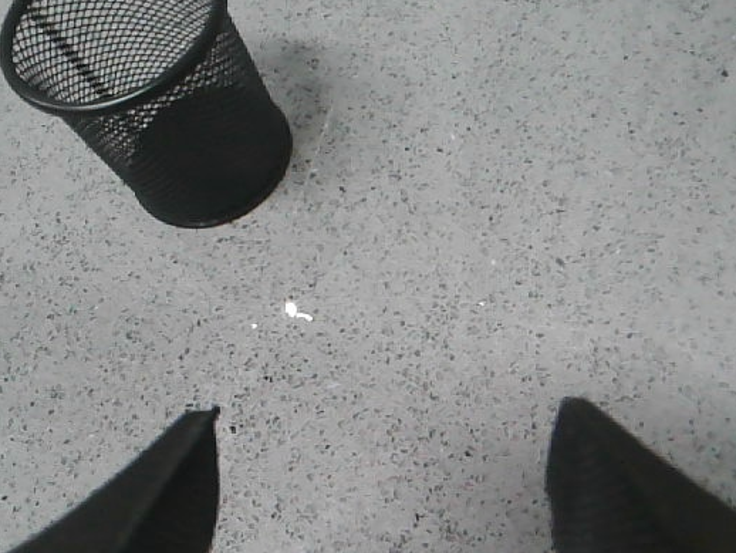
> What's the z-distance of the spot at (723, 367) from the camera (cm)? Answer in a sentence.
The z-distance from the camera to the spot at (723, 367) is 26.2cm.
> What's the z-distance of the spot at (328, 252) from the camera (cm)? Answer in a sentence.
The z-distance from the camera to the spot at (328, 252) is 31.4cm.
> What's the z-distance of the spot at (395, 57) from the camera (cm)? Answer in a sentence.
The z-distance from the camera to the spot at (395, 57) is 35.4cm.
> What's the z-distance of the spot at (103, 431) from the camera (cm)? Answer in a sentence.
The z-distance from the camera to the spot at (103, 431) is 29.9cm.
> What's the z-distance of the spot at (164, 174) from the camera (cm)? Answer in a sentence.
The z-distance from the camera to the spot at (164, 174) is 29.3cm.
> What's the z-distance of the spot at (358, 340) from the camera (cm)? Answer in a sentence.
The z-distance from the camera to the spot at (358, 340) is 29.4cm.
